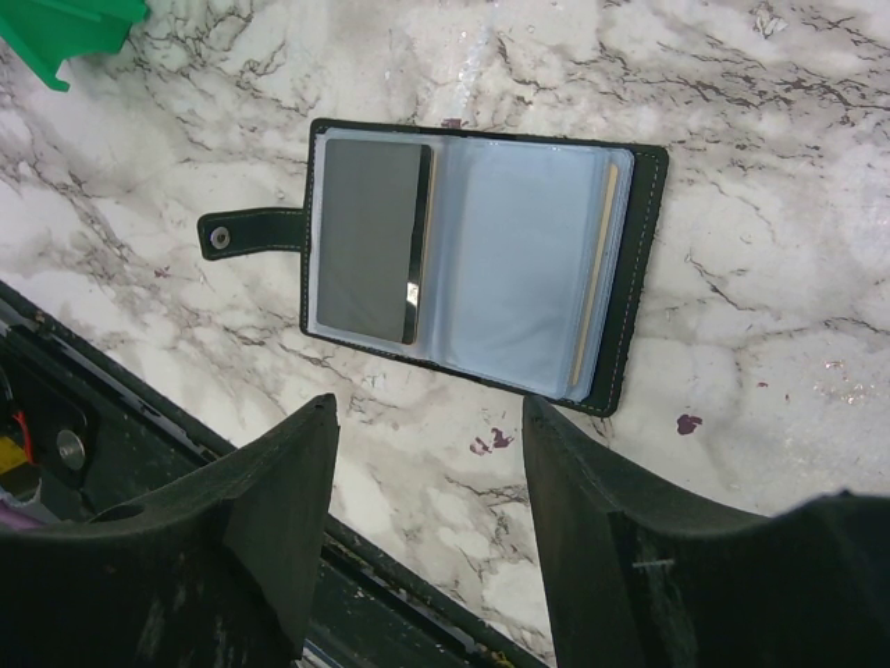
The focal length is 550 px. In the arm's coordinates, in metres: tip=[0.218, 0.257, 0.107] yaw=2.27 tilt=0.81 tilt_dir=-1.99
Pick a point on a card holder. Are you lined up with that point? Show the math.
Card holder: at (480, 256)
Going straight down, the gripper lands at: (521, 356)
Offset right in the image ≈ -0.017 m
Offset up in the image ≈ 0.040 m
Image right, in the arm's axes = (cos(yaw), sin(yaw)) = (cos(2.27), sin(2.27)) = (-0.644, 0.765)
Image up, in the arm's axes = (-sin(yaw), cos(yaw)) = (-0.765, -0.644)
Move = offset right * image right + offset up * image up = -0.017 * (-0.644, 0.765) + 0.040 * (-0.765, -0.644) = (-0.020, -0.039) m
Target = tip + move = (0.218, 0.257) + (-0.020, -0.039) = (0.198, 0.218) m
Length of the move = sqrt((-0.020)^2 + (-0.039)^2) = 0.044 m
Lined up (within 0.02 m)? 0.044 >= 0.02, so no
